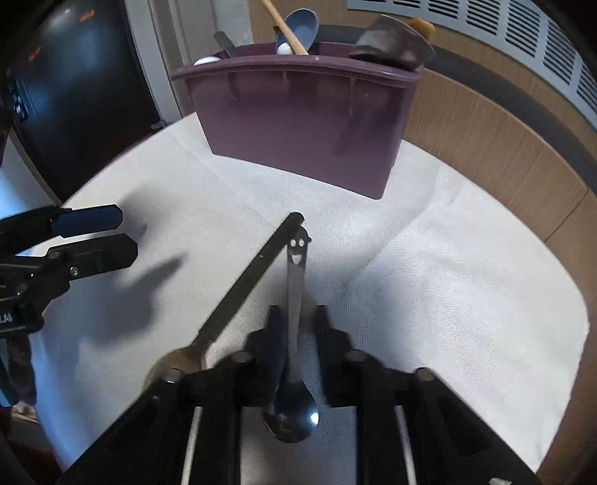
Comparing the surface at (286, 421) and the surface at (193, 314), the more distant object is the surface at (193, 314).
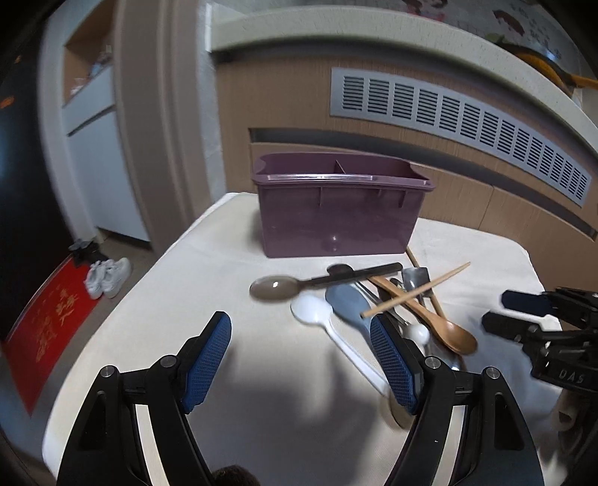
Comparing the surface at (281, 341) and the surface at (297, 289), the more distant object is the surface at (297, 289).
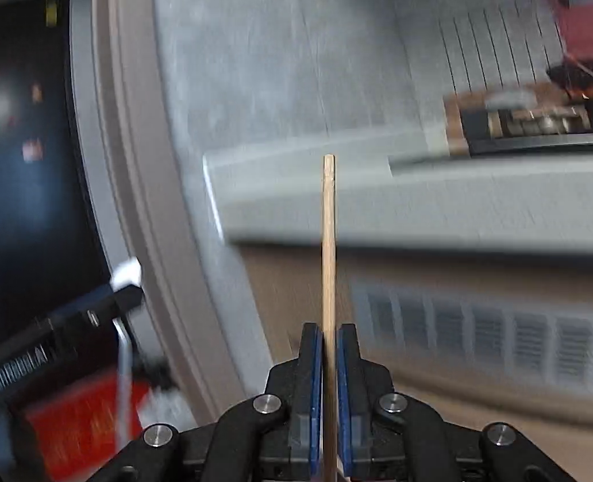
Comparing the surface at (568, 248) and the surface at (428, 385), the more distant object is the surface at (428, 385).
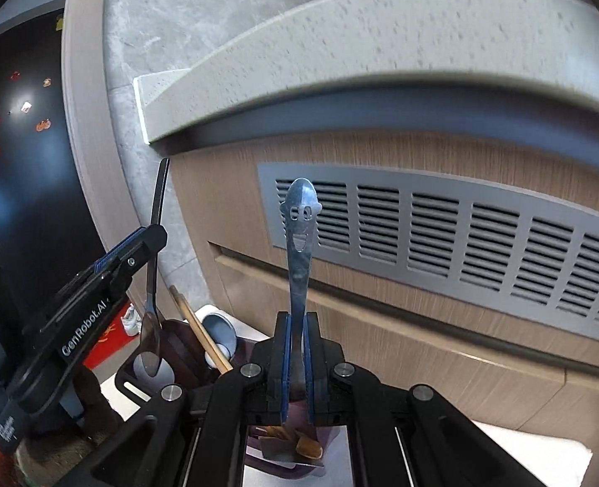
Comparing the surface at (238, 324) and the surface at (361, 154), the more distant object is the surface at (238, 324).
